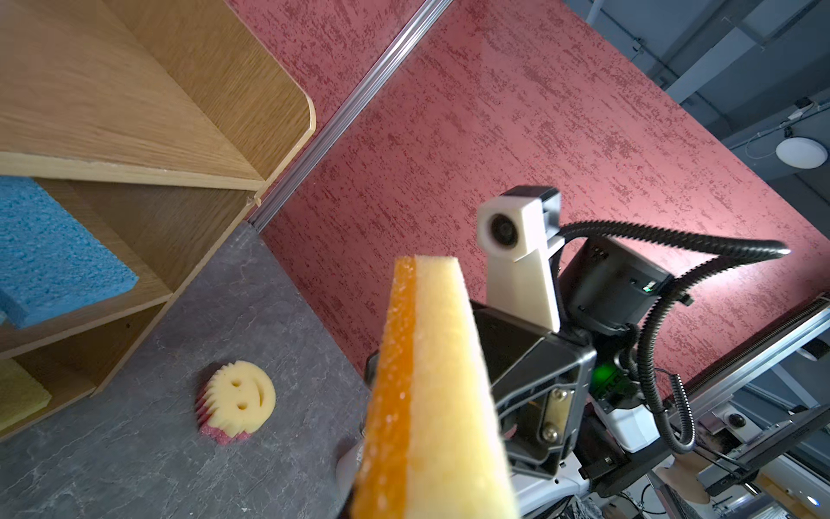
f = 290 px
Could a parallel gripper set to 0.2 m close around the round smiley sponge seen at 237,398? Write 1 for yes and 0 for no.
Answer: 1
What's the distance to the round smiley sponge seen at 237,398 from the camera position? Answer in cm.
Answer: About 42.3 cm
